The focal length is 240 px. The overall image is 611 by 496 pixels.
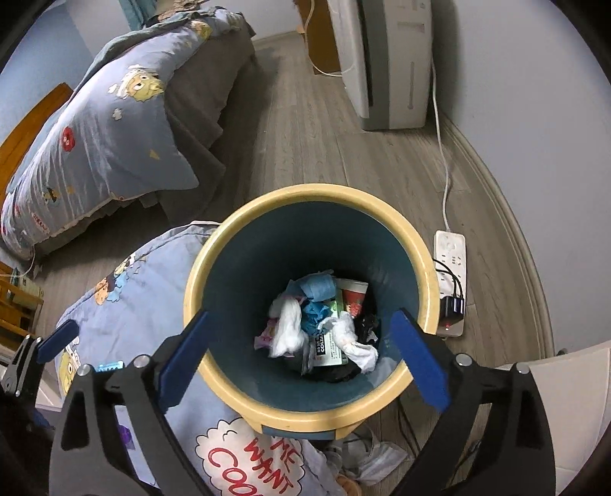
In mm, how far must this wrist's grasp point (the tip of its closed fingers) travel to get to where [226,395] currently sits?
129

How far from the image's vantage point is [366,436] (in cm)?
31.4

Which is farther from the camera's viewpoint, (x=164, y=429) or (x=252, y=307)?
(x=252, y=307)

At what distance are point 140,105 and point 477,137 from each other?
80.4 cm

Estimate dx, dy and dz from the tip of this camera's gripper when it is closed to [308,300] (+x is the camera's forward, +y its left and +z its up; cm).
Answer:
(23.2, -0.8, -4.1)

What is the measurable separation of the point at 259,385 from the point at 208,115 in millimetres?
753

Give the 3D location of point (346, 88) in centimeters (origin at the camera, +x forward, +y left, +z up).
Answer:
(78.2, -18.0, 65.9)

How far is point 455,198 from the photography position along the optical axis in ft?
1.685

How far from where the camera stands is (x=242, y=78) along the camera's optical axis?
1.229m

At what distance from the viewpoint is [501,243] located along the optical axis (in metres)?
0.425

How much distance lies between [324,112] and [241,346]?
85.7 cm

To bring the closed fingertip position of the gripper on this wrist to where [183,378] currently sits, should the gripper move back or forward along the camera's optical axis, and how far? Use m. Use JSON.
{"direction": "back", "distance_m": 0.056}

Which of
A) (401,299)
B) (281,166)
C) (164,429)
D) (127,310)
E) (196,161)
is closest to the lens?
(164,429)

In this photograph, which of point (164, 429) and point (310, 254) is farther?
point (310, 254)

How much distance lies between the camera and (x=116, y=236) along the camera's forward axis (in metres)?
0.742

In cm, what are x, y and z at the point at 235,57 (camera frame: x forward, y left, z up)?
(95.6, 38.1, 109.0)

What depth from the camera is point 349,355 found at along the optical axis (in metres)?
0.300

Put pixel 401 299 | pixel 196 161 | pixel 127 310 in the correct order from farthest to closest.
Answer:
pixel 196 161 → pixel 127 310 → pixel 401 299

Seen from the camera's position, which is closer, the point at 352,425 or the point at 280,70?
the point at 352,425

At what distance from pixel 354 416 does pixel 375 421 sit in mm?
270

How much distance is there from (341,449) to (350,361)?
0.173 m

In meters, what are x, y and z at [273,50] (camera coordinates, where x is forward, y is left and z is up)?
(1.550, 0.262, 1.825)

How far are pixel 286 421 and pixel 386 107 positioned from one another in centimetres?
79.6

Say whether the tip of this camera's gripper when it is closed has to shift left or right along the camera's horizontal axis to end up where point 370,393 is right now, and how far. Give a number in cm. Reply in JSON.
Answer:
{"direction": "right", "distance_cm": 5.5}

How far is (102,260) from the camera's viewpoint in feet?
2.308

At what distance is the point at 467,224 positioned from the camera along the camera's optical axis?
47.3cm

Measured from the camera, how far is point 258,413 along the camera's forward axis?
6.53 inches
